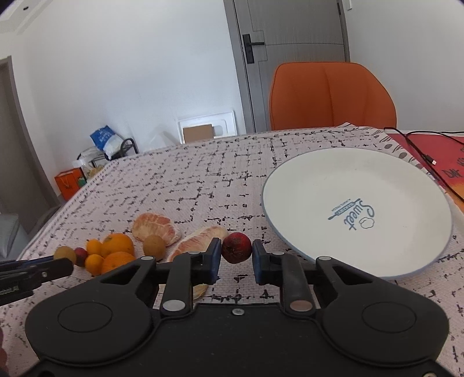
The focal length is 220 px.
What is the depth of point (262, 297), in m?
0.16
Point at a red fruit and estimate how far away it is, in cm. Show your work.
Pixel: (235, 245)
Edge pixels: (236, 232), (236, 263)
Size in the image = 263 − 232 = 31 px
Actual size ≈ 1.8 cm
Depth = focal length × actual size ÷ size in the image = 220 × 1.8 ÷ 31 = 12.8 cm
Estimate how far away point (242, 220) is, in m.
0.24
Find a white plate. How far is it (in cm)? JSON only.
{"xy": [364, 208], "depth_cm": 20.9}
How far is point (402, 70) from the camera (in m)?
0.70
